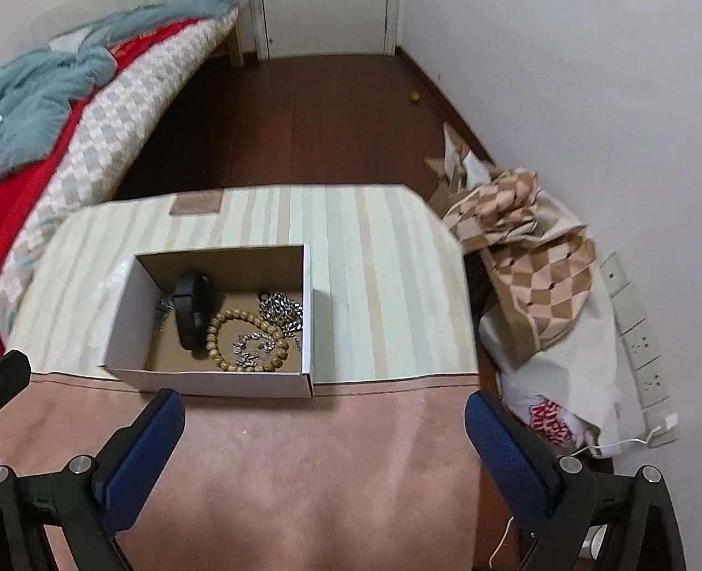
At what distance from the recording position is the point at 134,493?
0.203 ft

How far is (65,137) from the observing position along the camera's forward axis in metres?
0.480

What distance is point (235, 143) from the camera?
4.122 feet

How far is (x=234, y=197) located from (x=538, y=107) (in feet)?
2.948

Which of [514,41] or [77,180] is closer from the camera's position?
[77,180]

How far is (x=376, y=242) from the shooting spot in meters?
0.388

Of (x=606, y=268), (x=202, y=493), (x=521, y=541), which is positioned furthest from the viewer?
(x=606, y=268)

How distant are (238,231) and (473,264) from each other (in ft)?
1.676

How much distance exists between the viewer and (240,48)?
67.71 inches

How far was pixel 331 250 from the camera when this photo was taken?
380 millimetres

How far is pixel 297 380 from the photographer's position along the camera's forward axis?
242 millimetres

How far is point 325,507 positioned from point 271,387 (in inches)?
4.48

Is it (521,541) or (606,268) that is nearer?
(521,541)

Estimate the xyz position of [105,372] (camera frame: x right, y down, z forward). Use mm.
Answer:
(-261, 92, 282)

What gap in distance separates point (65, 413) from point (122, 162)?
523 mm

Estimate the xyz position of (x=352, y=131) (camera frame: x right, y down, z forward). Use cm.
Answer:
(1.4, -64.7, 131.7)

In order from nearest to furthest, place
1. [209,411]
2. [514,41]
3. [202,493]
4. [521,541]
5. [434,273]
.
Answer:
[202,493]
[209,411]
[434,273]
[521,541]
[514,41]

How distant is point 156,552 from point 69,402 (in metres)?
0.187

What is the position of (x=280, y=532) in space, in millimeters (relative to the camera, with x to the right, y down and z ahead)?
(-55, 205, 220)

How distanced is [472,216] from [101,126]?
83.0cm

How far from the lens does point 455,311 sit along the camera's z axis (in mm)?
345

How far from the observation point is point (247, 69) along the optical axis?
1752mm

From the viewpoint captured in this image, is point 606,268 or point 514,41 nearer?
point 606,268
